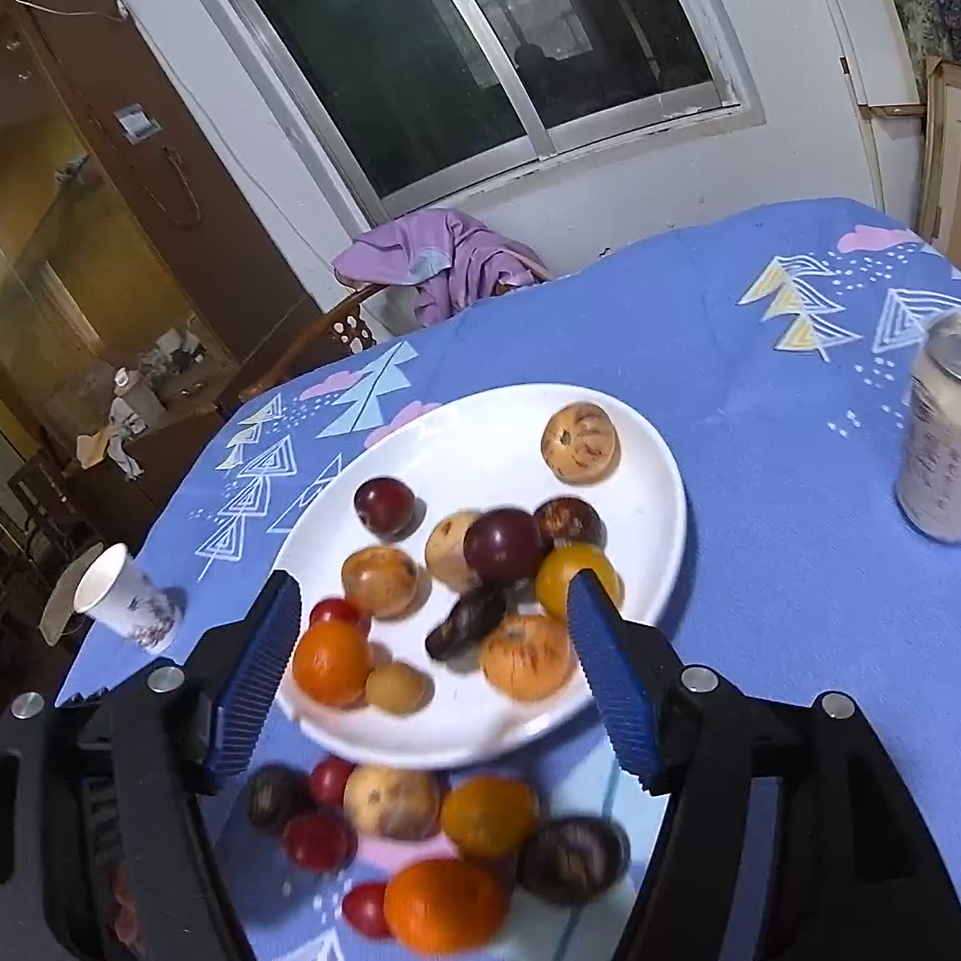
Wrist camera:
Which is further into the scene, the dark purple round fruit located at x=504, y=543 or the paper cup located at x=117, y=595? The paper cup.
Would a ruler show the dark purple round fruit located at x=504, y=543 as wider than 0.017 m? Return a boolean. True
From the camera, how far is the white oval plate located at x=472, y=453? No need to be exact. Around 0.36 m.
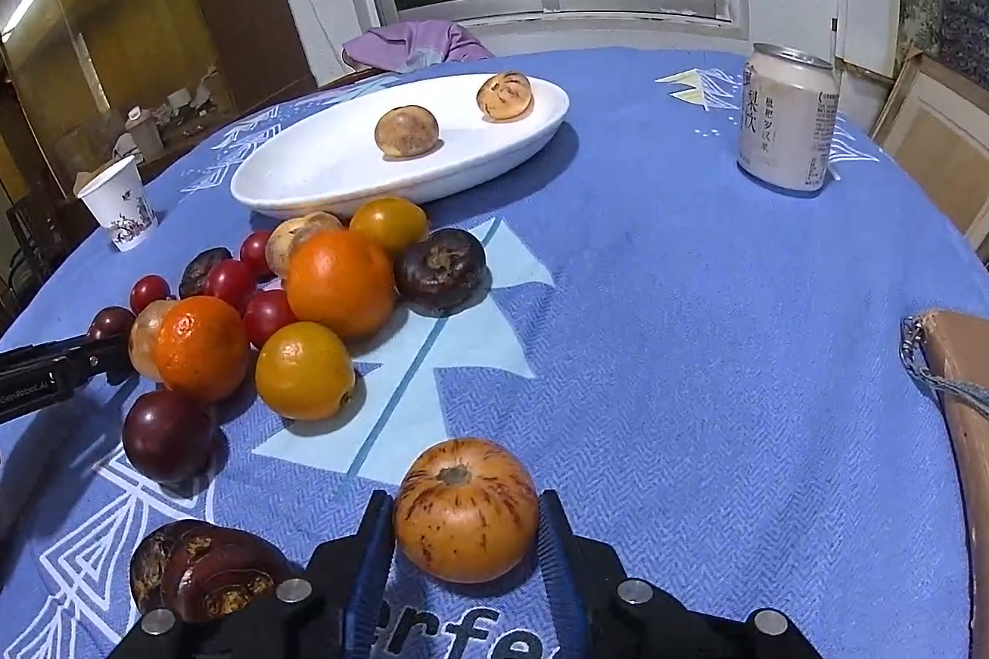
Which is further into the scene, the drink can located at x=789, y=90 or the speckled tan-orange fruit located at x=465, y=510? The drink can.
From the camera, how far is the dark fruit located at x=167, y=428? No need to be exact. Around 0.15 m.
